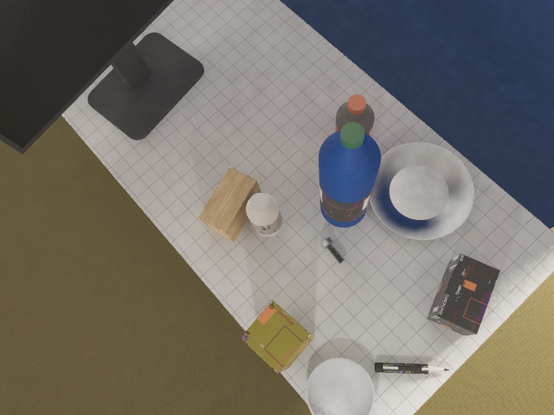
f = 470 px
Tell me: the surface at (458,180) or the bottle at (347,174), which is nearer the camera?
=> The bottle at (347,174) is the nearer one.
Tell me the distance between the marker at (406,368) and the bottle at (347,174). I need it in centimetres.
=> Roughly 36.2 cm.
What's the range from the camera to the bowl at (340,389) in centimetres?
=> 78.9 cm or so.
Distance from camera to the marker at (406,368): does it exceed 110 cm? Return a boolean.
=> False
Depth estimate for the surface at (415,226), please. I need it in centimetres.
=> It's about 85.0 cm away.
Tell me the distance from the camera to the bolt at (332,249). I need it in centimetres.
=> Maybe 84.6 cm.
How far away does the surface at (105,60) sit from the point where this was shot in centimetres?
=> Looks like 86.1 cm.
